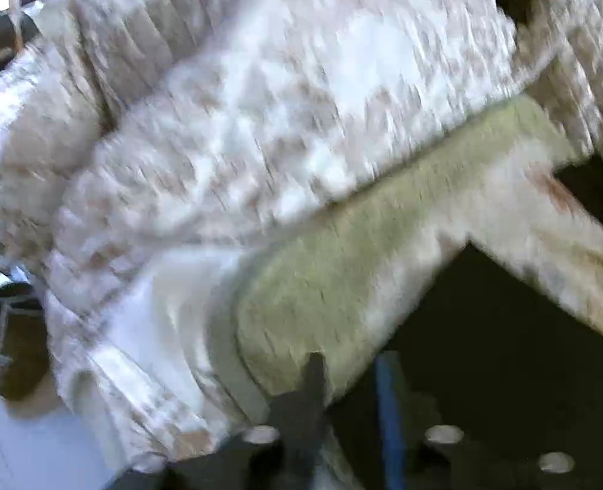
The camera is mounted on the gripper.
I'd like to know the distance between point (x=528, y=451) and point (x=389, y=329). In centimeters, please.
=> 9.0 cm
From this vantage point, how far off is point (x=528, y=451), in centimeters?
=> 12.3 cm
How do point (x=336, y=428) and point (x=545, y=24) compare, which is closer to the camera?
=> point (x=336, y=428)
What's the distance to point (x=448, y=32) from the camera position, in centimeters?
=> 25.1 cm
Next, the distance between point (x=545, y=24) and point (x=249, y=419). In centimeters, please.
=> 52.5 cm
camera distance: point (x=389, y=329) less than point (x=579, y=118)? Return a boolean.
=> true
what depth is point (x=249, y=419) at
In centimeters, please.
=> 14.2 cm
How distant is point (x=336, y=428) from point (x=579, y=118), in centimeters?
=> 48.5 cm
